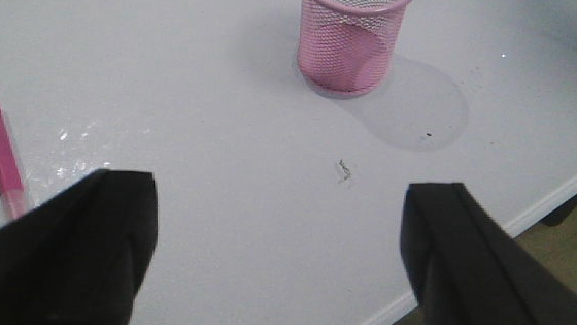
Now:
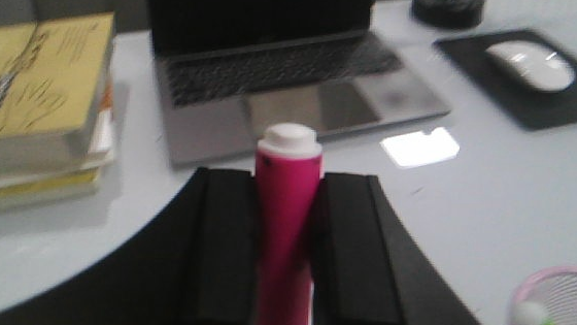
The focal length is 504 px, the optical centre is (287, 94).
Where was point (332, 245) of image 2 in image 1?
on the gripper
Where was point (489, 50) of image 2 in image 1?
out of view
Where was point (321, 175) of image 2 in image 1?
on the gripper
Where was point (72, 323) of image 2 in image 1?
on the gripper
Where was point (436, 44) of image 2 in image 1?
out of view
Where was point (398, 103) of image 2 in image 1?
out of view
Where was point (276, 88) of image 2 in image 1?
out of view
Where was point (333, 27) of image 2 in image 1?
out of view
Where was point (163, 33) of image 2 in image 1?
out of view
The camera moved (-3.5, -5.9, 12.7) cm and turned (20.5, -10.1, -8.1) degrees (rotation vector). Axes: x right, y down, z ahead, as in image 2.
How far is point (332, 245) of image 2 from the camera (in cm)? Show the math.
Same point in image 1: it moves with the camera, so can't triangulate
Depth by eye ≈ 8.8 cm
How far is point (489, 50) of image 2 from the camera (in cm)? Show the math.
Same point in image 1: out of view, so can't triangulate
Depth by eye ≈ 64.2 cm
